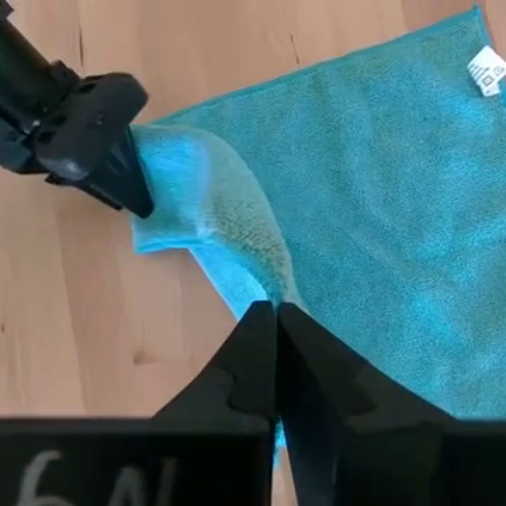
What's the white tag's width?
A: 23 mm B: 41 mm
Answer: A
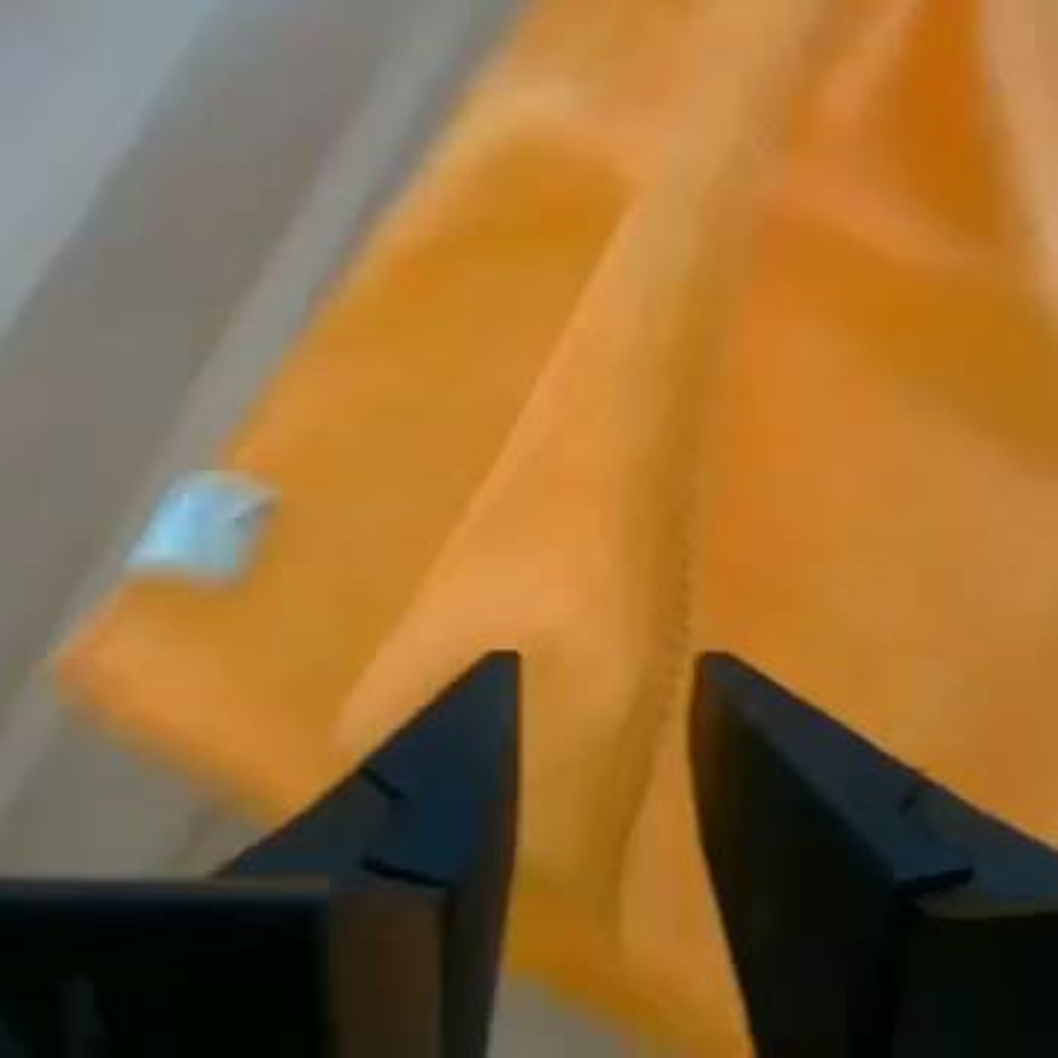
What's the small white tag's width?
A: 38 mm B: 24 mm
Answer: B
